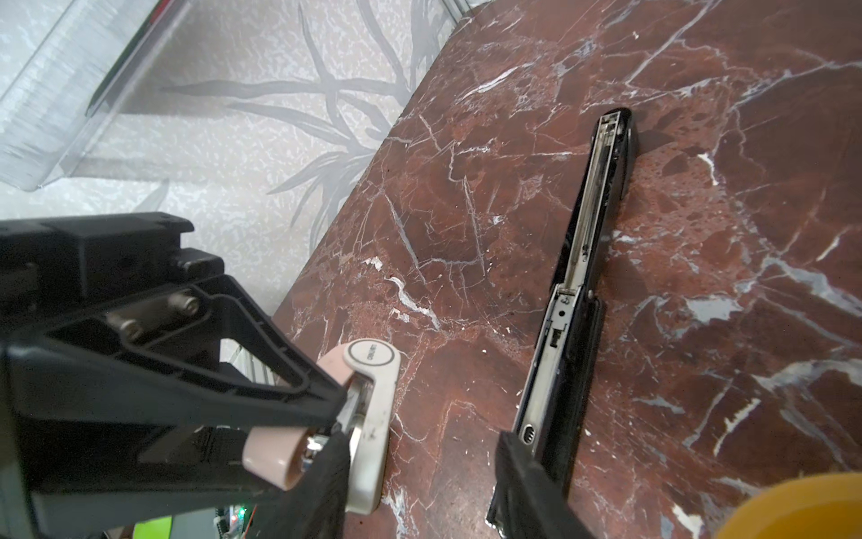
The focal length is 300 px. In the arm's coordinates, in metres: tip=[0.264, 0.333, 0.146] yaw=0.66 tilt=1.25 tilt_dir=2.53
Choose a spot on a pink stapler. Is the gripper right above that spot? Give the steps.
Pink stapler: pixel (272, 454)
Going straight down, the gripper lands at: (570, 480)
Offset right in the picture ≈ -0.032 m
Offset up in the picture ≈ -0.002 m
Picture right, in the arm's axes = (cos(yaw), sin(yaw)) = (cos(0.66), sin(0.66)) = (0.790, 0.613)
Picture up, in the arm's axes = (-sin(yaw), cos(yaw)) = (-0.613, 0.790)
Move = offset right · picture right + offset up · picture up = -0.032 · (0.790, 0.613) + (-0.002) · (-0.613, 0.790) = (-0.024, -0.021) m
Target = tip + move = (0.264, 0.333) + (-0.024, -0.021) = (0.240, 0.312) m
Distance to move = √((-0.024)² + (-0.021)²) = 0.032 m
Lined up (within 0.02 m)? 0.032 ≥ 0.02, so no
